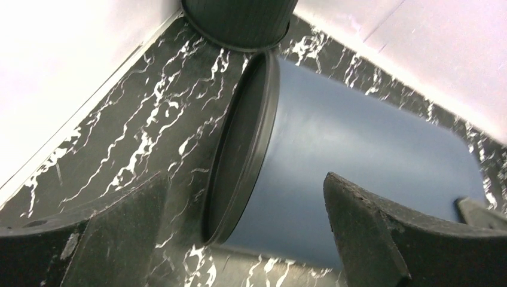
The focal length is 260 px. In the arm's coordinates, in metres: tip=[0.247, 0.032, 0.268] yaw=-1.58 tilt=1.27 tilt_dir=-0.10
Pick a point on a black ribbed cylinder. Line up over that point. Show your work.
Black ribbed cylinder: pixel (243, 25)
Spot straight below the gripper: (196, 222)
Gap right in the image: about 0.048 m
Gap up in the image: about 0.334 m
Image right, in the arm's axes = (cos(yaw), sin(yaw)) = (cos(-1.58), sin(-1.58)) = (-0.009, -1.000)
Image up, in the arm's axes = (-sin(yaw), cos(yaw)) = (1.000, -0.009)
Move = gap right * image right + gap up * image up = 0.048 * (-0.009, -1.000) + 0.334 * (1.000, -0.009) = (0.334, -0.051) m
New position = tip + move = (0.247, 0.032) + (0.334, -0.051) = (0.581, -0.019) m
Length of the move = sqrt(0.334^2 + (-0.051)^2) = 0.338 m
Lined up before moving (within 0.02 m)? 0.338 >= 0.02, so no
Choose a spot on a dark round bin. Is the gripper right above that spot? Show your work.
Dark round bin: pixel (307, 128)
Spot straight below the gripper: (196, 222)
Gap right in the image: about 0.063 m
Gap up in the image: about 0.058 m
Image right, in the arm's axes = (cos(yaw), sin(yaw)) = (cos(-1.58), sin(-1.58)) = (-0.009, -1.000)
Image up, in the arm's axes = (-sin(yaw), cos(yaw)) = (1.000, -0.009)
Move = gap right * image right + gap up * image up = 0.063 * (-0.009, -1.000) + 0.058 * (1.000, -0.009) = (0.057, -0.064) m
New position = tip + move = (0.247, 0.032) + (0.057, -0.064) = (0.304, -0.032) m
Length of the move = sqrt(0.057^2 + (-0.064)^2) = 0.086 m
Lined up (within 0.02 m)? 0.086 >= 0.02, so no
